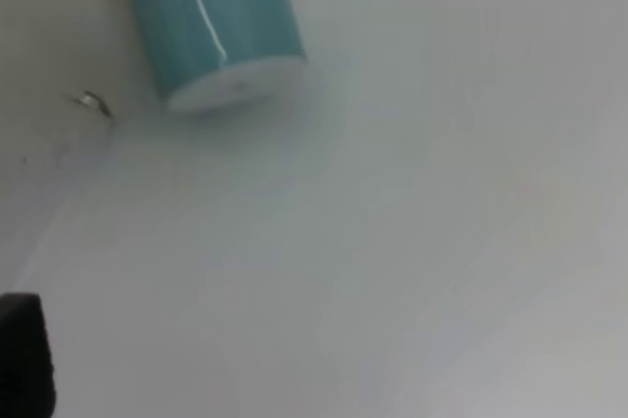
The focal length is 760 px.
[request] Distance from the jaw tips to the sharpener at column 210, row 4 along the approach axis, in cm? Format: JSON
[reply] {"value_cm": 18.6}
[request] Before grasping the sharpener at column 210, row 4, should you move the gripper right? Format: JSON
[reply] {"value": false}
